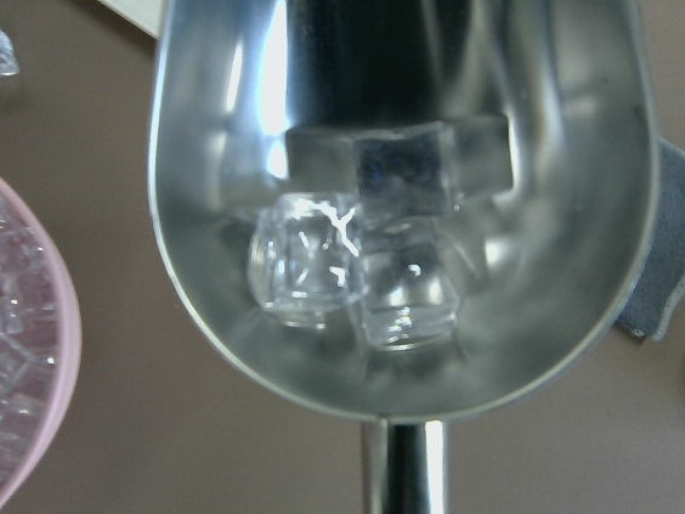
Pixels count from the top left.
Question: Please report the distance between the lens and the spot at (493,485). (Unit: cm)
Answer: 34 cm

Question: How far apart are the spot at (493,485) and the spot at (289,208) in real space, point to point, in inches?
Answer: 11 in

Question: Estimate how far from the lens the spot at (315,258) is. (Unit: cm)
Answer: 15 cm

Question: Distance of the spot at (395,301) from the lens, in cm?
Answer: 14 cm

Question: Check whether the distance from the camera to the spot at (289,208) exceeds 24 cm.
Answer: no

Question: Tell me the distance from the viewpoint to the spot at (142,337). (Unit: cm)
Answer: 34 cm

